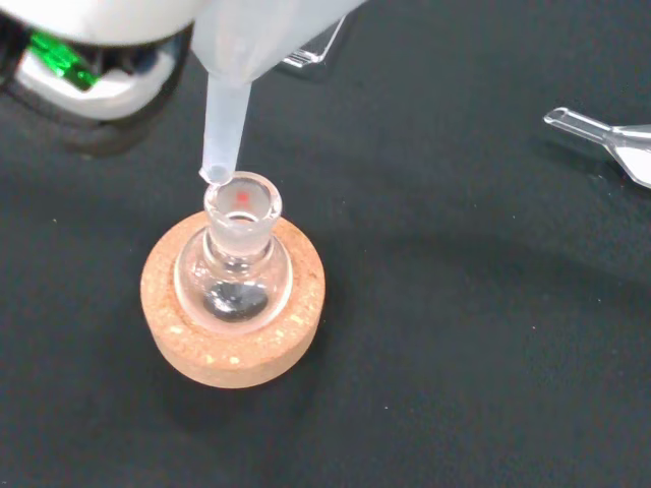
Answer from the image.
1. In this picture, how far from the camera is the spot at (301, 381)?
28.0 cm
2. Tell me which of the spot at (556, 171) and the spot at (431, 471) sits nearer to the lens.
The spot at (431, 471)
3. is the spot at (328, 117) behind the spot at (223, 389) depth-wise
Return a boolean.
True
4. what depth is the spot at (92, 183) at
31.8 cm
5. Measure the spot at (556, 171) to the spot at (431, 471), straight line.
18.7 cm
